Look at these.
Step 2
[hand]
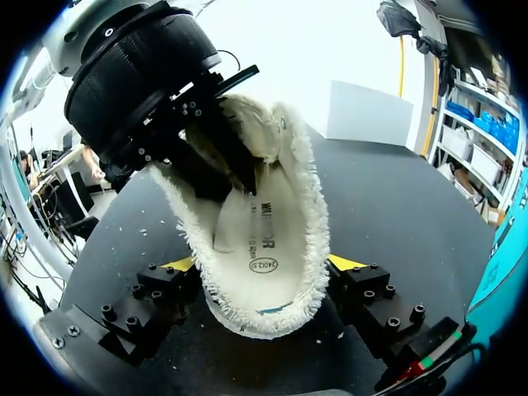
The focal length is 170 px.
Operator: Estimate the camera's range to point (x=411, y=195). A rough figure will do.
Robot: 193 millimeters
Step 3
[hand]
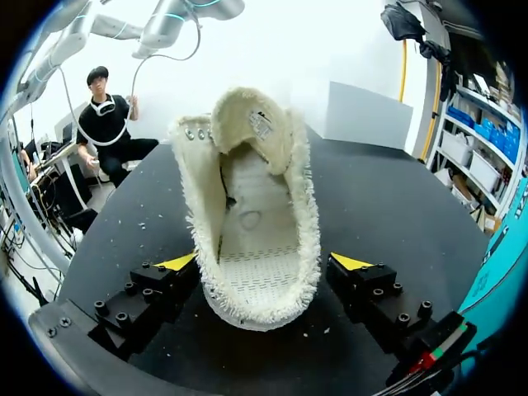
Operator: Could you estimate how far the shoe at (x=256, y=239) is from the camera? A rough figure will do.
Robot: 135 millimeters
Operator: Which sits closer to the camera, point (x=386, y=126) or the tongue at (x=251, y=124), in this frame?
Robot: The tongue at (x=251, y=124)
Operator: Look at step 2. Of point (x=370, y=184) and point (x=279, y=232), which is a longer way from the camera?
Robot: Point (x=370, y=184)
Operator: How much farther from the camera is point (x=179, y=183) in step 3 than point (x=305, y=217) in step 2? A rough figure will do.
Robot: 125 millimeters
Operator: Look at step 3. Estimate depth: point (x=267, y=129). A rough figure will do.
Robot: 139 millimeters
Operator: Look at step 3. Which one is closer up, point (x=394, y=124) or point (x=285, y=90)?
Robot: Point (x=394, y=124)
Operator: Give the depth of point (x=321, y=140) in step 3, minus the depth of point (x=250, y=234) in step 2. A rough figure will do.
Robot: 246 millimeters
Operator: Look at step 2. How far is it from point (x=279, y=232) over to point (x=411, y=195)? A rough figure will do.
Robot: 222 millimeters
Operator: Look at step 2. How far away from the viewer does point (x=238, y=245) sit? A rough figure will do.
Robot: 115 millimeters
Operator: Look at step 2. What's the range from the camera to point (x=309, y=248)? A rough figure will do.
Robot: 83 millimeters
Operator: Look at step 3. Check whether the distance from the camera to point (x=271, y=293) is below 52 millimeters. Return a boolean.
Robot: False
